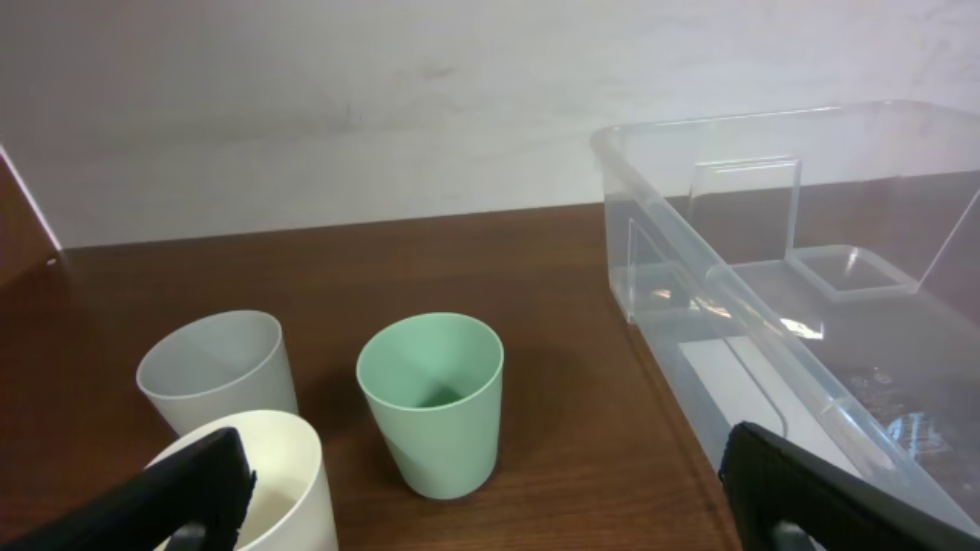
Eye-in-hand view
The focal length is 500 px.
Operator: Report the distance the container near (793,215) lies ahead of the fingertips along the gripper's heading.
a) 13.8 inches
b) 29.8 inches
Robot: a) 13.8 inches
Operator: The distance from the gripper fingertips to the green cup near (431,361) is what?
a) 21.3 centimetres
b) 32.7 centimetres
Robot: a) 21.3 centimetres
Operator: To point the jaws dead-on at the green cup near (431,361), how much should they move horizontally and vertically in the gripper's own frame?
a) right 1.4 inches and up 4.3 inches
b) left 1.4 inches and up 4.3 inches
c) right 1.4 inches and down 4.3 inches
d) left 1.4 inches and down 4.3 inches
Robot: d) left 1.4 inches and down 4.3 inches
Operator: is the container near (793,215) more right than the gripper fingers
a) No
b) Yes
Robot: b) Yes
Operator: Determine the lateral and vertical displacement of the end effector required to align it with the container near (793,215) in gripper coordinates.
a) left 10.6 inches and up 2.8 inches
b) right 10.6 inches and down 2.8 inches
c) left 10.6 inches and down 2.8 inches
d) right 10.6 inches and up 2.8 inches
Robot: b) right 10.6 inches and down 2.8 inches
